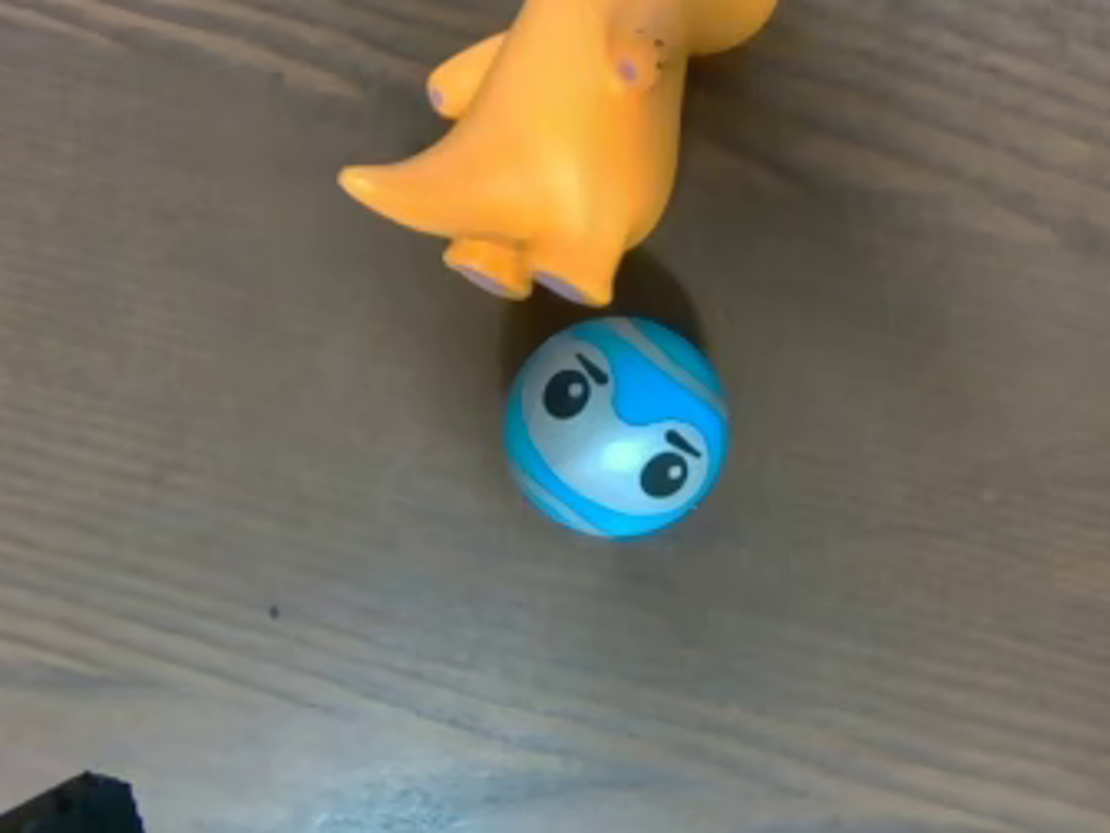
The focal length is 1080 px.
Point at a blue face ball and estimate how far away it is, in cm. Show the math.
Location: (616, 428)
Edge pixels: (616, 318), (616, 537)
Size in pixels = 537 - 318 = 219 px
Real size ≈ 5.5 cm
Depth = focal length × real size / size in pixels = 1080 × 5.5 / 219 = 27.1 cm
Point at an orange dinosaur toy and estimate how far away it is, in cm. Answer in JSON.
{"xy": [536, 186], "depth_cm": 26.8}
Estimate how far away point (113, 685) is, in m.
0.300
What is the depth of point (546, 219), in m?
0.270
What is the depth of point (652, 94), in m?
0.275
